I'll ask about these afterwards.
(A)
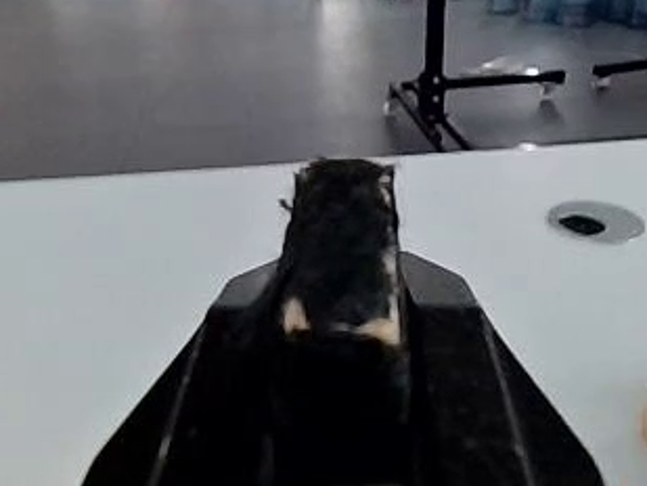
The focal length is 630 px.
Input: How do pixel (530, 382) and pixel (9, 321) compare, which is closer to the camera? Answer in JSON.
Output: {"value": "pixel (530, 382)"}
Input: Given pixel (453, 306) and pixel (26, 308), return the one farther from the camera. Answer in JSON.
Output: {"value": "pixel (26, 308)"}
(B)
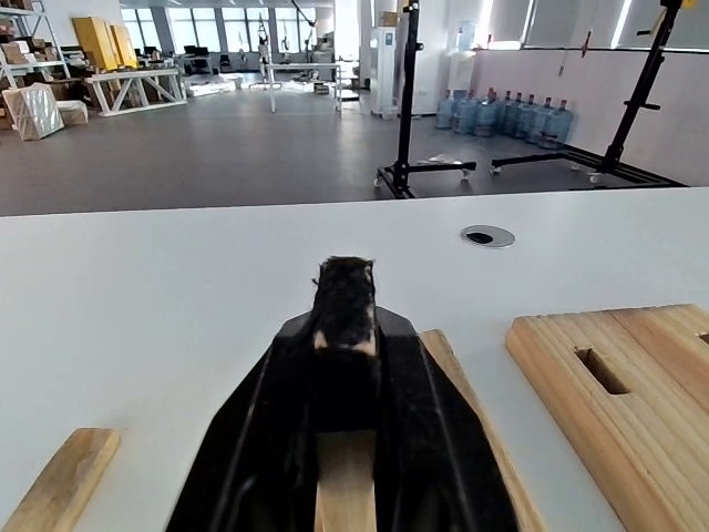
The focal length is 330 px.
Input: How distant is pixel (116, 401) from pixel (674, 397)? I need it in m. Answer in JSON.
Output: {"value_m": 0.297}
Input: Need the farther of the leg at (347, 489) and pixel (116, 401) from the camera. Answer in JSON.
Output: {"value": "pixel (116, 401)"}
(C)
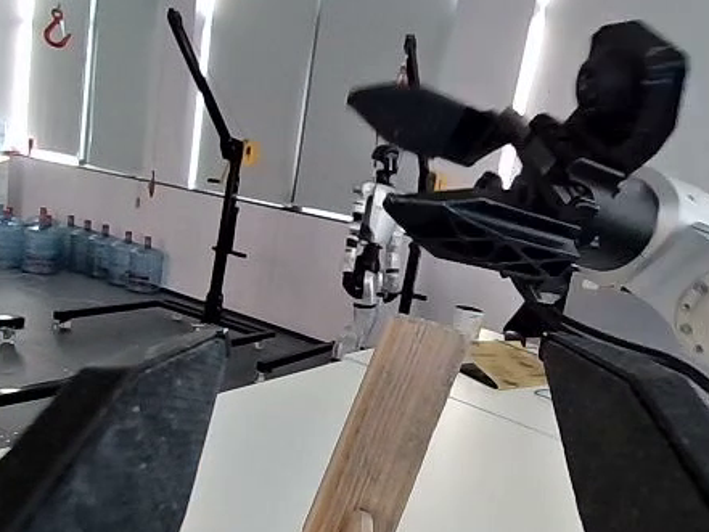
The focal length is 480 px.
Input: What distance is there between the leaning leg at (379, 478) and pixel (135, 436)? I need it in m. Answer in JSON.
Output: {"value_m": 0.090}
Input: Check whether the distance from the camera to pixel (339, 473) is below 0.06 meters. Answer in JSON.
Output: {"value": false}
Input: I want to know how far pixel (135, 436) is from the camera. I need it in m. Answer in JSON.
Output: {"value_m": 0.067}
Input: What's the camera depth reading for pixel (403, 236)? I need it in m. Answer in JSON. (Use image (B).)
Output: {"value_m": 0.347}
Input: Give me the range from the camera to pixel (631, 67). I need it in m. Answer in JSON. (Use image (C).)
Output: {"value_m": 0.192}
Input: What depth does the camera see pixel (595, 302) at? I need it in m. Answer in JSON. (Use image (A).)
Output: {"value_m": 0.328}
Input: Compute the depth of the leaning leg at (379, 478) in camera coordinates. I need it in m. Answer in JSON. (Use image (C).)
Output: {"value_m": 0.139}
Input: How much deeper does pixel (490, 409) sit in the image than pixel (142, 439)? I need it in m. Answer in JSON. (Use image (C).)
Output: {"value_m": 0.704}
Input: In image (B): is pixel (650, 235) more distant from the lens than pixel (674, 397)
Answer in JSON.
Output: {"value": true}
